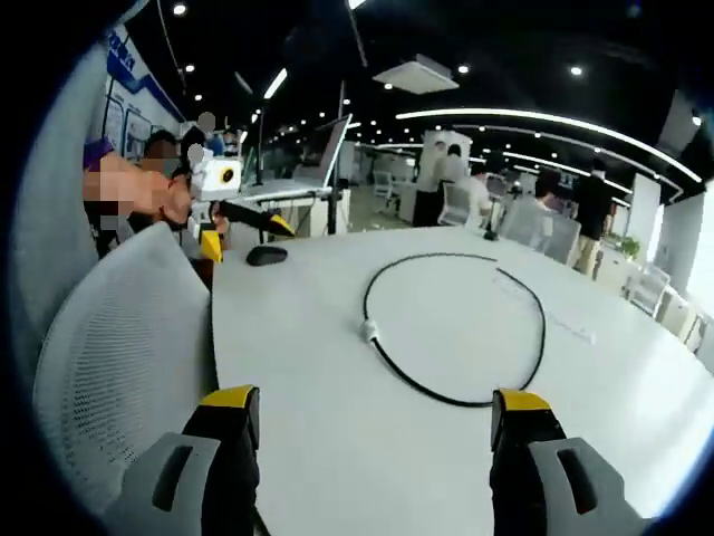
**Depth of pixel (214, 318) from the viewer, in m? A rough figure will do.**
0.37 metres

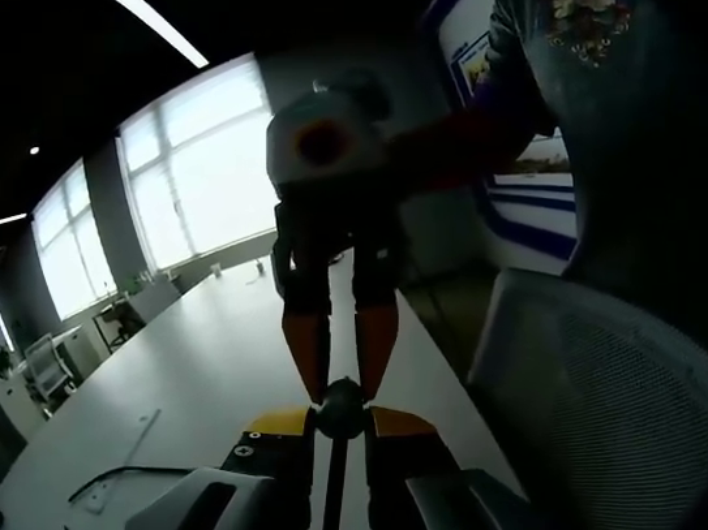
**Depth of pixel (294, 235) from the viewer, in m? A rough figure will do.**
0.17 metres

